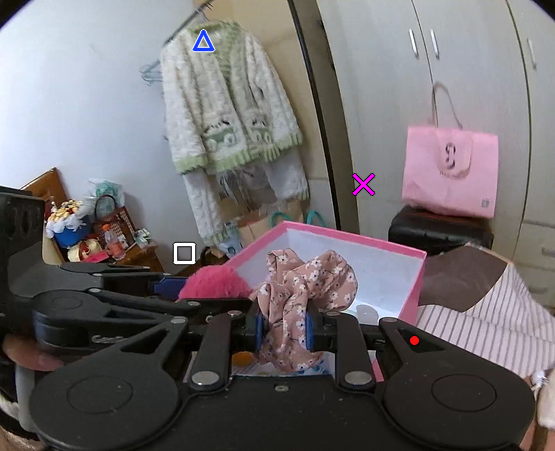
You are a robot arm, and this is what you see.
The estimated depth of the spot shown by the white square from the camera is 1607 millimeters.
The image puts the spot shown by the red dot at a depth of 75 millimeters.
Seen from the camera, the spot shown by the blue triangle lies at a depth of 751 millimeters.
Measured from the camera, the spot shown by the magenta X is 988 millimeters away.
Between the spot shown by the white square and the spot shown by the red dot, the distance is 1675 millimeters.
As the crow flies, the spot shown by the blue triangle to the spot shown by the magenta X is 886 millimeters.
